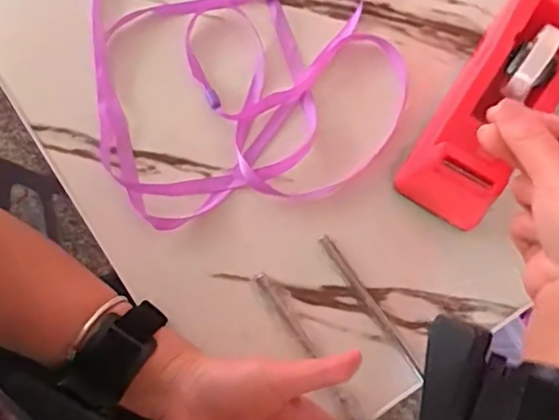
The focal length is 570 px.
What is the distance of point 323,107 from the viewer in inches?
16.20

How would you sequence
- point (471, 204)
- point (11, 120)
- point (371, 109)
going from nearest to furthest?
point (471, 204) < point (371, 109) < point (11, 120)

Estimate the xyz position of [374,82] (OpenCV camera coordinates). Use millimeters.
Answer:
(68, -92, 413)

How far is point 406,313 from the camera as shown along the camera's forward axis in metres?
0.380

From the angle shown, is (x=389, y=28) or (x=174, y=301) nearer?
(x=174, y=301)

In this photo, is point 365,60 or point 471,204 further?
point 365,60

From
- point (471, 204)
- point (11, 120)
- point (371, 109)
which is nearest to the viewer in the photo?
point (471, 204)

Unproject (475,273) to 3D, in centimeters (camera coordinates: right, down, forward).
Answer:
(13.0, 4.3, 38.6)

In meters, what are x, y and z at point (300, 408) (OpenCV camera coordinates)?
(0.012, 0.117, 0.334)

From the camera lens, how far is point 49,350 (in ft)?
1.074

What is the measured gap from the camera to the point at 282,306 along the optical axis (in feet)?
1.231

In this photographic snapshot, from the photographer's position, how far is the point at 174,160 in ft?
1.309

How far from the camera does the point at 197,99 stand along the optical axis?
0.405m

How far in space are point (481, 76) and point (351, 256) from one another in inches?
5.48

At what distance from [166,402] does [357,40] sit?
0.283m

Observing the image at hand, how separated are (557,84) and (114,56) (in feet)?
0.977

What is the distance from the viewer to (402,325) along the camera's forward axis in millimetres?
379

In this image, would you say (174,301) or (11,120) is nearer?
(174,301)

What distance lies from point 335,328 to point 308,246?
57 mm

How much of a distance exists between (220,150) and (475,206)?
17.3 cm

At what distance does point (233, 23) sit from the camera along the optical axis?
16.80 inches

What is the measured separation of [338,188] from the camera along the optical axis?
39.2cm
